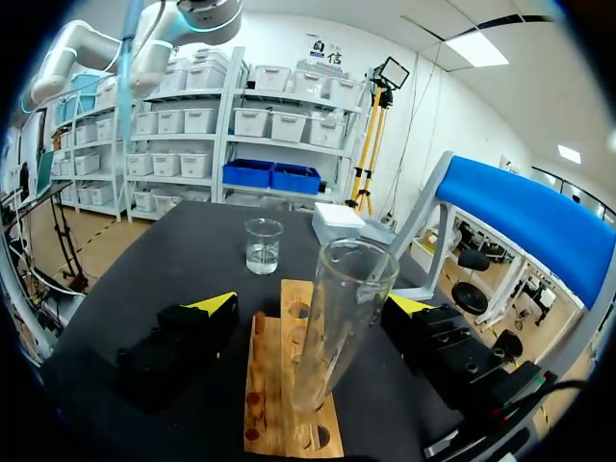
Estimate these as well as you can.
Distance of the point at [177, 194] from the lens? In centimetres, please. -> 175.2
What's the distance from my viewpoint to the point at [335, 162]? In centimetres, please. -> 220.9
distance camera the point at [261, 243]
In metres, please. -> 0.318
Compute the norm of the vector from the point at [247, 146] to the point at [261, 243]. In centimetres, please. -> 200.7
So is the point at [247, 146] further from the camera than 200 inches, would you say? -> nope
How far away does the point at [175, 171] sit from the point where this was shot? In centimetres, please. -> 161.2
